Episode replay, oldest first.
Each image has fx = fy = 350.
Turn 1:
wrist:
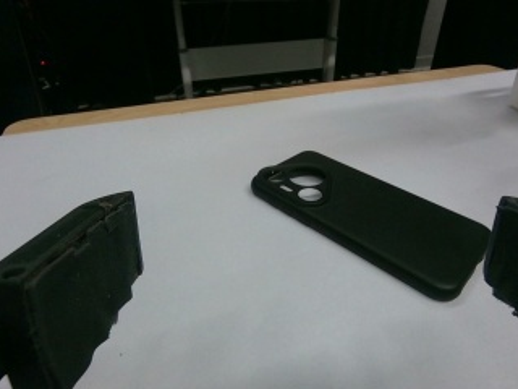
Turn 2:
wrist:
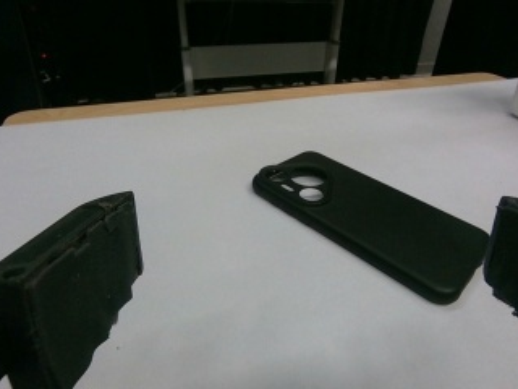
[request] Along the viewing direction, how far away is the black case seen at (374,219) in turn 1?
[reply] 9.4 in
